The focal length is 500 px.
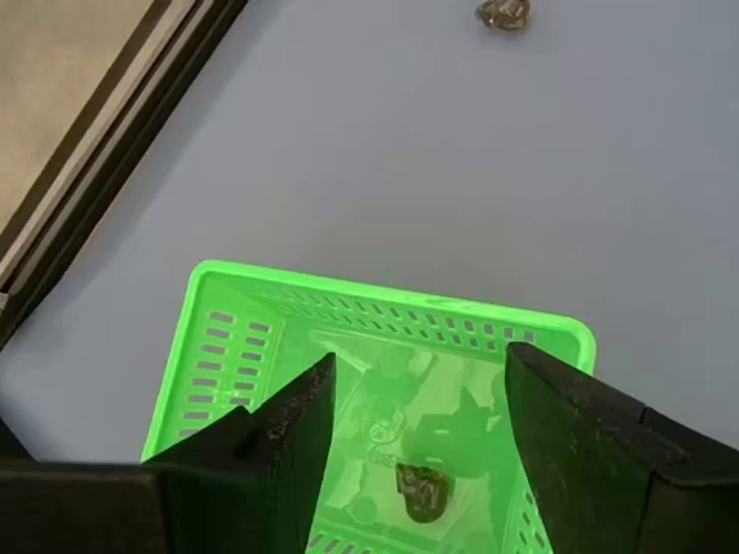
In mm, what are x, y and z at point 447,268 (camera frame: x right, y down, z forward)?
(36, -4, 231)

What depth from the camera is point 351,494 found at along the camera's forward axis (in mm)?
218

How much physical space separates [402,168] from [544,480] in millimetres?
187

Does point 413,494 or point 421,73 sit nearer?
point 413,494

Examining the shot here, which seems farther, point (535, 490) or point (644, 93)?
point (644, 93)

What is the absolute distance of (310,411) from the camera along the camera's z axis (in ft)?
0.26

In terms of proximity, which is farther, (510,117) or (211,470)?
(510,117)

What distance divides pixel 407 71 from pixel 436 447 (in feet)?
0.61

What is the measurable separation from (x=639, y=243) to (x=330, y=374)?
171 mm

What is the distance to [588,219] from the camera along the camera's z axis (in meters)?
0.22

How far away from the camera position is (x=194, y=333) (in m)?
0.20

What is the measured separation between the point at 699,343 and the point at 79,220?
328 millimetres

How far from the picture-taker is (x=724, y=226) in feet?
0.66

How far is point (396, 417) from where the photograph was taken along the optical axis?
0.723 ft

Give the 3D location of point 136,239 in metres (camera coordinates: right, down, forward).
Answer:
(-0.137, -0.022, 0.290)

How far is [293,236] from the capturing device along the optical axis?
10.20 inches

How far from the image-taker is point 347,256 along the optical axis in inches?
9.74

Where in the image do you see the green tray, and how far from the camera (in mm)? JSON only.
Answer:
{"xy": [368, 391], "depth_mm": 226}
